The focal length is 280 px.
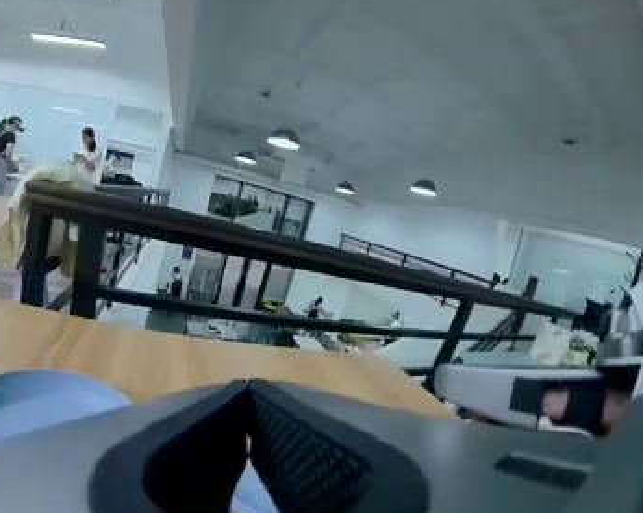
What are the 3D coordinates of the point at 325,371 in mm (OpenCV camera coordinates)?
(16, 264, 634)

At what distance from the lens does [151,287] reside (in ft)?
7.293

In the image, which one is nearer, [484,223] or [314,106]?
[314,106]

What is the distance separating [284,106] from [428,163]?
3.241 m

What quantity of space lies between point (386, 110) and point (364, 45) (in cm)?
152.8

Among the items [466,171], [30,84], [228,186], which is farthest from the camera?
[228,186]

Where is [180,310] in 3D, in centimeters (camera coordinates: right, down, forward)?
(-35.5, 14.5, 65.0)

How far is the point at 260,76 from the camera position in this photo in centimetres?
390.0

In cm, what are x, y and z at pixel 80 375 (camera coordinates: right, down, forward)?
(-30.9, 16.9, 26.8)

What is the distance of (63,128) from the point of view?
297.3cm

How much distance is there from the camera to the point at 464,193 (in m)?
5.431

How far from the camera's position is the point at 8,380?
19.1cm

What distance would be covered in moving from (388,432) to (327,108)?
533.6cm

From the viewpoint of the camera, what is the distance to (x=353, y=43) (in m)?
3.068

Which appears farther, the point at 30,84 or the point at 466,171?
the point at 466,171

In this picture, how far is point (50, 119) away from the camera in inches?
110.67

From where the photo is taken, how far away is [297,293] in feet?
25.775

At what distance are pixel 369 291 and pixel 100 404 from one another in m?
6.830

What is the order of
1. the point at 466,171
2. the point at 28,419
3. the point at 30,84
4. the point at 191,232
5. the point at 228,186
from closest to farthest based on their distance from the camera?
the point at 28,419
the point at 191,232
the point at 30,84
the point at 466,171
the point at 228,186

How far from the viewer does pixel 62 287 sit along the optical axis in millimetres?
595

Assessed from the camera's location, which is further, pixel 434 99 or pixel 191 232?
pixel 434 99

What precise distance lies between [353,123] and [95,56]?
4627 mm

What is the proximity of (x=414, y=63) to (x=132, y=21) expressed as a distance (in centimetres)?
392.5
